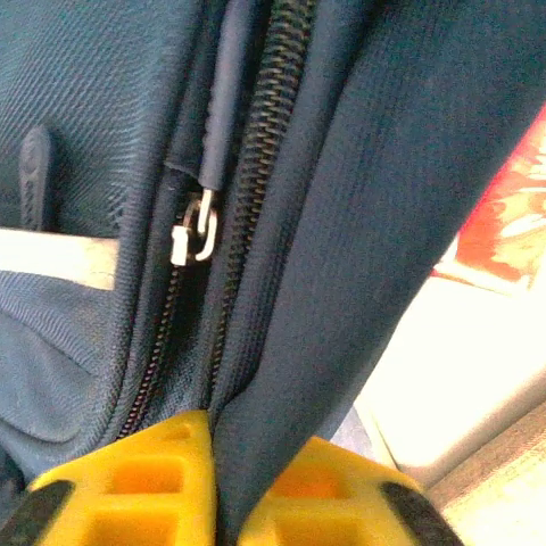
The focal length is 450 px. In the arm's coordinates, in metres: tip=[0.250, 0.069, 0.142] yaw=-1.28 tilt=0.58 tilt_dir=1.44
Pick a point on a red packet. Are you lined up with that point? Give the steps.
Red packet: pixel (528, 193)
Spot straight below the gripper: (368, 294)
Error right in the picture ~ 0.052 m
Error up in the picture ~ 0.046 m
Picture right, in the arm's axes = (cos(yaw), sin(yaw)) = (cos(-1.28), sin(-1.28)) = (0.287, -0.958)
Picture up, in the arm's axes = (-sin(yaw), cos(yaw)) = (0.958, 0.287)
Move = error right * picture right + error up * picture up = 0.052 * (0.287, -0.958) + 0.046 * (0.958, 0.287) = (0.059, -0.037) m
Goal = tip + move = (0.250, 0.069) + (0.059, -0.037) = (0.309, 0.032) m
Length of the move = sqrt(0.059**2 + (-0.037)**2) = 0.070 m
Lined up (within 0.02 m)? 0.070 >= 0.02, so no
